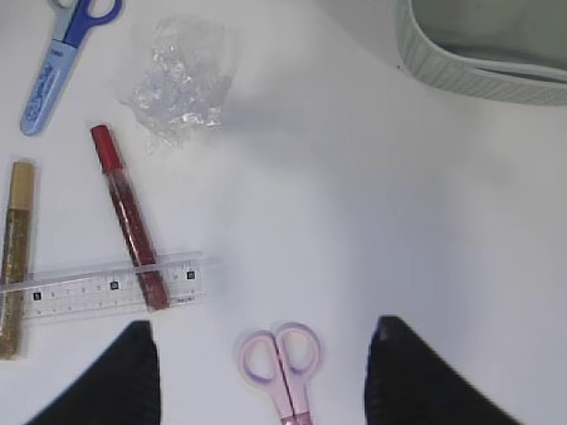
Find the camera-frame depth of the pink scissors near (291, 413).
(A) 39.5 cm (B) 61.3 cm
A
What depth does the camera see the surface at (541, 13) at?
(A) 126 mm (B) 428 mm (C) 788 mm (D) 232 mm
B
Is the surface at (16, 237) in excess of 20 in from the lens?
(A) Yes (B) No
B
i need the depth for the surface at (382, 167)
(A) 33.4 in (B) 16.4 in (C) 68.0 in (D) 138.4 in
B
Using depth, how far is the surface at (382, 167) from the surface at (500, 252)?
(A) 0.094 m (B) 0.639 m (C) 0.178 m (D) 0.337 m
A
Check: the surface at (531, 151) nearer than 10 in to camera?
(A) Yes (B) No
B
